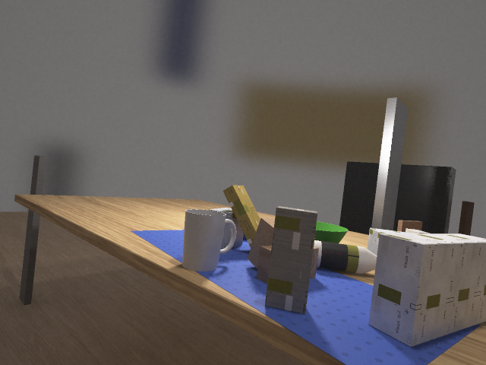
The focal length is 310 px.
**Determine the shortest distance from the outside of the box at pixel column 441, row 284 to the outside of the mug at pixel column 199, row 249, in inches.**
10

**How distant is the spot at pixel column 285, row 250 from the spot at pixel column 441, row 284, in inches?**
8

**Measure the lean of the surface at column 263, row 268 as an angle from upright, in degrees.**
0

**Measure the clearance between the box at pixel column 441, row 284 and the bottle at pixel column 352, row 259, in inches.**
5

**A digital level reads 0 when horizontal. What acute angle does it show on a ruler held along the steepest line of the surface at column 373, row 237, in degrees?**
90

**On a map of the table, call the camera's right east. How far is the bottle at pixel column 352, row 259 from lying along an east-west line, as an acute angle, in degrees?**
7

